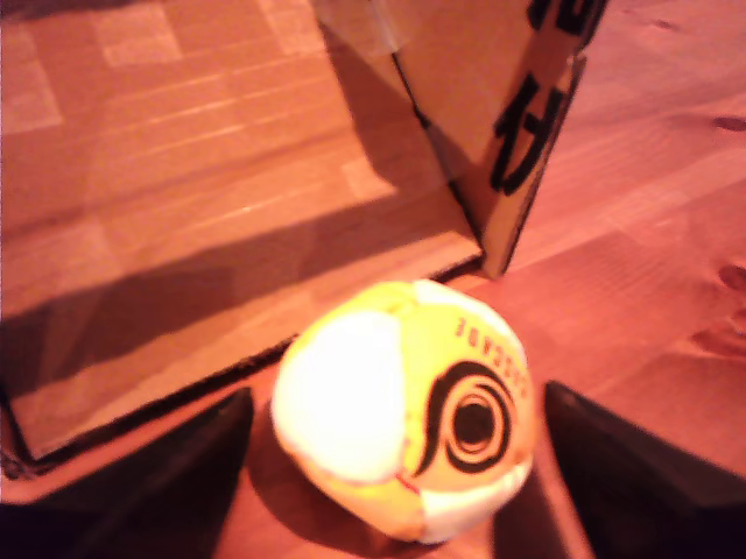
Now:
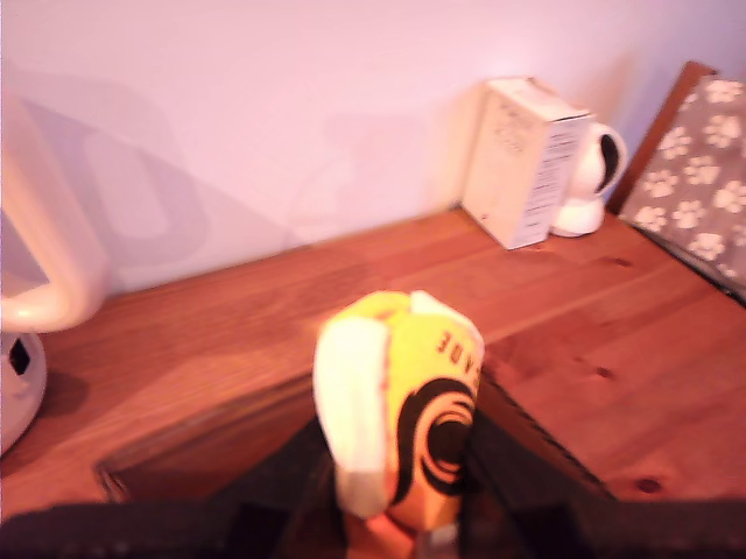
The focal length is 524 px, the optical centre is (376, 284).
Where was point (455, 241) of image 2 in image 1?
out of view
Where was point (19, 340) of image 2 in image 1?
out of view
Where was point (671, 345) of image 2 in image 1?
out of view
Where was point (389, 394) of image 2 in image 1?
moved
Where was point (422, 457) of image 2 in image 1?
moved
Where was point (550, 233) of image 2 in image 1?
out of view
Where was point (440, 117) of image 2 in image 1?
out of view
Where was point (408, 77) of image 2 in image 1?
out of view
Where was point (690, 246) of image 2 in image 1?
out of view
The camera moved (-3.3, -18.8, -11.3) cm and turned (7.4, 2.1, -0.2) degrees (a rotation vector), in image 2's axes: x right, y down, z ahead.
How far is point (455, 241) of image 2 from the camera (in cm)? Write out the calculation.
Same point in image 1: out of view, so can't triangulate
Depth by eye ~ 57.4 cm
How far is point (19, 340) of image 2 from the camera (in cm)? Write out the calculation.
Same point in image 1: out of view, so can't triangulate
Depth by eye ~ 33.4 cm
